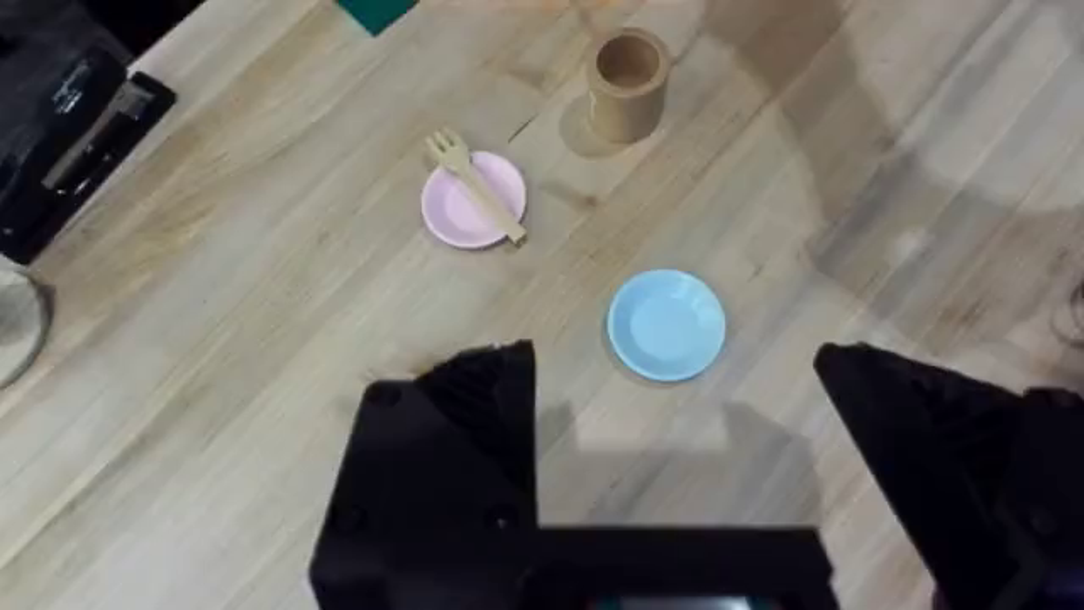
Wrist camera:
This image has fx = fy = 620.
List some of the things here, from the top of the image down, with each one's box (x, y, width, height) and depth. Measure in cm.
wooden cup: [586, 29, 86, 115], 45.9 cm
black stapler: [0, 49, 176, 215], 48.2 cm
wooden fork: [425, 129, 102, 117], 46.7 cm
pink plate: [422, 151, 105, 98], 46.9 cm
light blue plate: [606, 269, 121, 112], 42.8 cm

